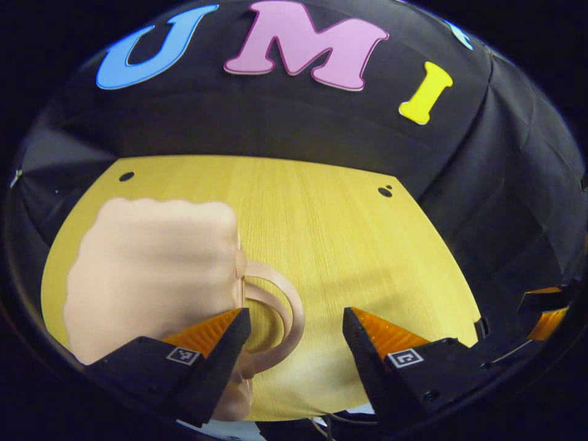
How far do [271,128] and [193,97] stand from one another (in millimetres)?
252

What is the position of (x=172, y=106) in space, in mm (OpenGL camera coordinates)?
(-331, 349, -366)

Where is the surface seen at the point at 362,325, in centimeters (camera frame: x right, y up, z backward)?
(4.1, -7.2, -9.8)

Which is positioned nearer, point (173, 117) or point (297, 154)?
point (173, 117)

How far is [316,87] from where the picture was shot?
0.401 meters

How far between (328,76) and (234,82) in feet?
0.778

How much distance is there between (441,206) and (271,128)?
866 millimetres

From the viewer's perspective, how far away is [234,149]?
0.556 meters

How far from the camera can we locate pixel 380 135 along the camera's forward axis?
52.6 centimetres

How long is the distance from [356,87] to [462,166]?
646mm

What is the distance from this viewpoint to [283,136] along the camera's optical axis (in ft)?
1.763

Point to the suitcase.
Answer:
(152, 276)

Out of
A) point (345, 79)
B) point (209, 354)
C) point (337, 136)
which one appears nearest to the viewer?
point (209, 354)

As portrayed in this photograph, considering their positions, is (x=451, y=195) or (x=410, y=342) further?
(x=451, y=195)

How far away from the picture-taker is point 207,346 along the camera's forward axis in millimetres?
73

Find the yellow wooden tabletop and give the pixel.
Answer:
(337, 244)

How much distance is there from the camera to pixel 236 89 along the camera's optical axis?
37.5 cm

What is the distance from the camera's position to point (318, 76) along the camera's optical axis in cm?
36.5

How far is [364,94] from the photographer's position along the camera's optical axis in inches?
16.33
